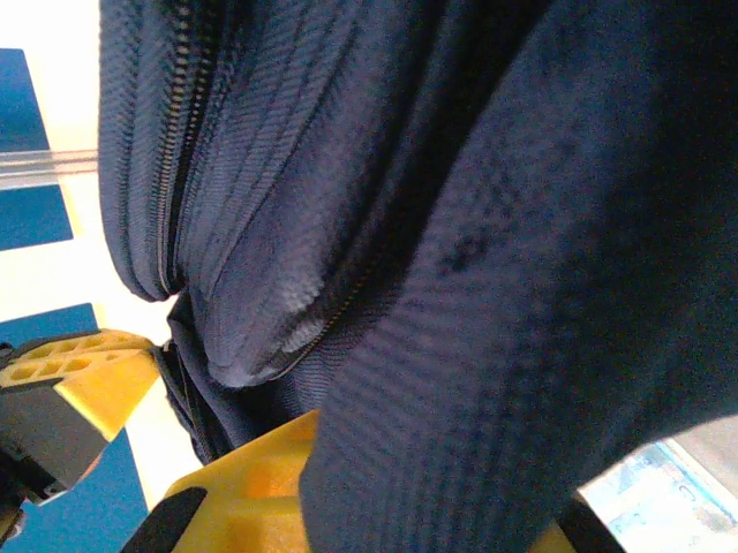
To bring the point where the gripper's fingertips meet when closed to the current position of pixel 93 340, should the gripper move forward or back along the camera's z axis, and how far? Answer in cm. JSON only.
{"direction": "forward", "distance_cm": 12.9}

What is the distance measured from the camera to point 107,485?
689 mm

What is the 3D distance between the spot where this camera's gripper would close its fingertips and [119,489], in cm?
77.3

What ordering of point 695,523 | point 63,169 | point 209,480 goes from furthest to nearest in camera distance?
point 63,169 > point 695,523 > point 209,480

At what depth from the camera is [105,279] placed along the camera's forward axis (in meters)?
0.748

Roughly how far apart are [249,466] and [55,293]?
0.798 meters

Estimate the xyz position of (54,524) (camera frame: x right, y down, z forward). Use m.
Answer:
(-0.451, 0.359, 0.649)

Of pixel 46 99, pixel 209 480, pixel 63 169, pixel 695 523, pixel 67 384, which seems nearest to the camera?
pixel 209 480

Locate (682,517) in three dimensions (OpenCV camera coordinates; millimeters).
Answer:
(91, 70, 130)

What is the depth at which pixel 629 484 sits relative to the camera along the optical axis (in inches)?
5.58

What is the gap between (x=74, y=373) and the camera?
0.194m

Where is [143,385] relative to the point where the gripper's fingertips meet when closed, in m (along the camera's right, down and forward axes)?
(-0.102, 0.015, 0.108)

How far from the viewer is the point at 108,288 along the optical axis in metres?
0.747

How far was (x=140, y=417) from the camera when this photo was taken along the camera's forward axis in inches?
28.68

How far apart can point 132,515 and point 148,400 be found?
174mm

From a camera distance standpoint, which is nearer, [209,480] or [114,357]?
[209,480]

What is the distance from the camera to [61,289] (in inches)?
28.17

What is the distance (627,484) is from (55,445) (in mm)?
215

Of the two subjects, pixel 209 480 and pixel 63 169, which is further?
pixel 63 169

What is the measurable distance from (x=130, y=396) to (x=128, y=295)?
633 millimetres

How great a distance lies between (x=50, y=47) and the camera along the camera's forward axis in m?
0.520

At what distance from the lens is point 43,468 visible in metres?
0.188

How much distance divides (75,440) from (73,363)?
0.036 m

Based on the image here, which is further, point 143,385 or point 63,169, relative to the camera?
point 63,169

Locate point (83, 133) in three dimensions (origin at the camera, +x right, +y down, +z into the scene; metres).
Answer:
(-0.445, -0.226, 0.705)

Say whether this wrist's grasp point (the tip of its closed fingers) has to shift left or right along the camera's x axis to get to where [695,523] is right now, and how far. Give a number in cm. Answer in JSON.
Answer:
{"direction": "right", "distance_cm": 9.2}

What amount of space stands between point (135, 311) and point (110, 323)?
0.137ft
